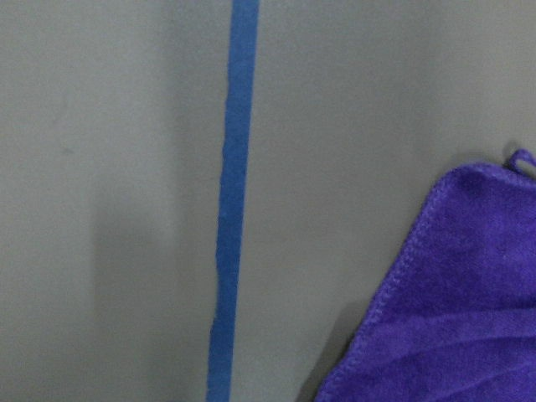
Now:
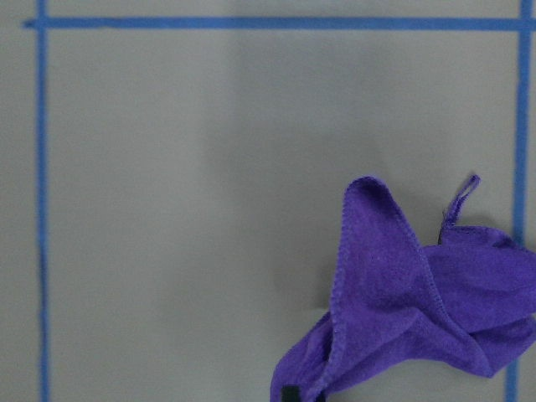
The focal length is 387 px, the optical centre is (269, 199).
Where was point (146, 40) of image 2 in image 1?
out of view
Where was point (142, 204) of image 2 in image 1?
out of view
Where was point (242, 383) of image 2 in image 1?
out of view
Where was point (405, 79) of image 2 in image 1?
out of view
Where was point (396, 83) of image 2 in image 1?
out of view
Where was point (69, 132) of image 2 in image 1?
out of view
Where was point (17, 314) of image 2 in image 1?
out of view
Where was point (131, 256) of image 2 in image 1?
out of view
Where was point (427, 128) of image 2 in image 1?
out of view
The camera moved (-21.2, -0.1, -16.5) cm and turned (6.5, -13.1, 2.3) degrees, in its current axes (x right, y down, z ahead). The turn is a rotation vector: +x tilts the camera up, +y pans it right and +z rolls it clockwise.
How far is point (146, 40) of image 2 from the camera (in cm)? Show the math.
In image 1: out of view, so can't triangulate
Depth ≈ 33.5 cm
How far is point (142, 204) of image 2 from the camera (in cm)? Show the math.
In image 1: out of view, so can't triangulate
Depth ≈ 33.9 cm
